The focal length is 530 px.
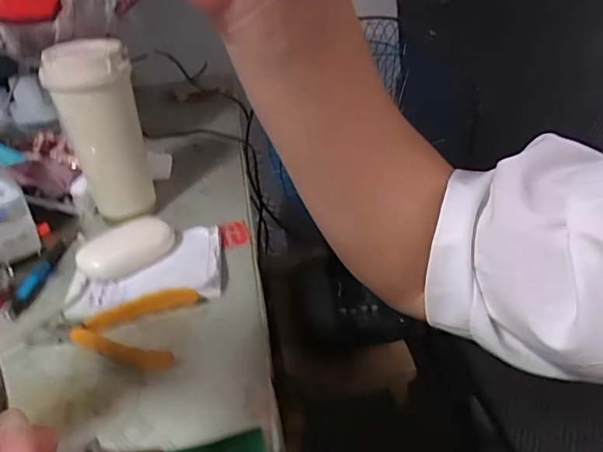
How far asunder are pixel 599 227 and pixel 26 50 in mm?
603

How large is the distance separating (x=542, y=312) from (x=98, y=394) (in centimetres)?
31.3

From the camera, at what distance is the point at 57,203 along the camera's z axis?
0.63 meters

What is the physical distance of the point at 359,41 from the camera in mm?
233

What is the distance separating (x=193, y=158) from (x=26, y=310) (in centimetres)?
33.3

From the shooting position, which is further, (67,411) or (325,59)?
(67,411)

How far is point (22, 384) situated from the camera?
1.322ft

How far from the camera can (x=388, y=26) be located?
68.0 cm

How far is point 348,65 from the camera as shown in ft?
0.77

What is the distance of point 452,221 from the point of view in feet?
0.94

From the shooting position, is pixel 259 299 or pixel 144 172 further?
pixel 144 172

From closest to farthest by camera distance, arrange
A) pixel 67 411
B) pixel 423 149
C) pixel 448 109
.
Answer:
pixel 423 149 < pixel 67 411 < pixel 448 109

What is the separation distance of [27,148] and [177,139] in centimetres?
21.3

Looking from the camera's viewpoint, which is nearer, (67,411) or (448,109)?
(67,411)

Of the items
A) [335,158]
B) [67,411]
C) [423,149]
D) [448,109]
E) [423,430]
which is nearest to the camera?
[335,158]

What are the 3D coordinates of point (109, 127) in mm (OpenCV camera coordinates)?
(-205, -105, 567)

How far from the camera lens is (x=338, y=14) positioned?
0.717 feet

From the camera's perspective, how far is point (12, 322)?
1.563ft

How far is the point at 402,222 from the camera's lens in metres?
0.28

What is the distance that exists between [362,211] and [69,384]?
0.910 ft

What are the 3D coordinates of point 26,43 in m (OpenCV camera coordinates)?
(-0.305, -0.202, 0.586)

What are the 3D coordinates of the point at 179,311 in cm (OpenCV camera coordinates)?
(-10.7, 7.4, 46.4)

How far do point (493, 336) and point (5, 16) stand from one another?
0.57 metres
